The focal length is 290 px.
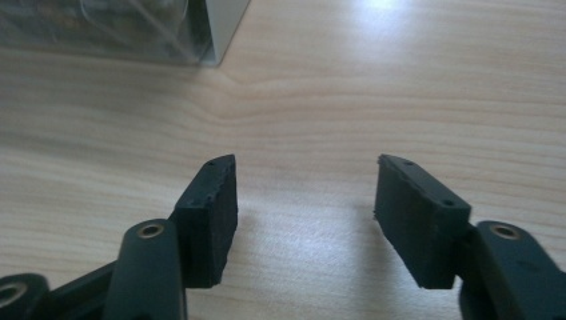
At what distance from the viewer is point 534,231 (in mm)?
111

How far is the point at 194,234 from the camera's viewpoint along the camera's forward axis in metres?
0.068

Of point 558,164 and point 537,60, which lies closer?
point 558,164

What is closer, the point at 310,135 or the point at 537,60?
the point at 310,135

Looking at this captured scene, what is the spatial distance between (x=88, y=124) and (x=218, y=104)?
6.6cm

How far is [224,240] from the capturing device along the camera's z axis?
0.264ft

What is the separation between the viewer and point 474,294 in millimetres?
63

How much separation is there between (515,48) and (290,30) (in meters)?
0.130

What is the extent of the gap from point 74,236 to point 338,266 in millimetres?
105

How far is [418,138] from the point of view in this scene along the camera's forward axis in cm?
13.5

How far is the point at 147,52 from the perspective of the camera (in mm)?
155

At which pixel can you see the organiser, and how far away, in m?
[199,40], 0.150 m

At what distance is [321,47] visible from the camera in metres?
0.171

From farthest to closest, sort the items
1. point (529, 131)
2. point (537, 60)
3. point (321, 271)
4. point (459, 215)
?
point (537, 60) > point (529, 131) > point (321, 271) > point (459, 215)

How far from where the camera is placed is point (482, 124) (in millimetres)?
138

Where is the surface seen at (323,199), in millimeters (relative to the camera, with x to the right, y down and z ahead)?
(17, 17, 121)

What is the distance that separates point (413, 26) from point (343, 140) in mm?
100

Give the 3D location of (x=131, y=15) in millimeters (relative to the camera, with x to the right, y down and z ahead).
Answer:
(-66, -63, 126)
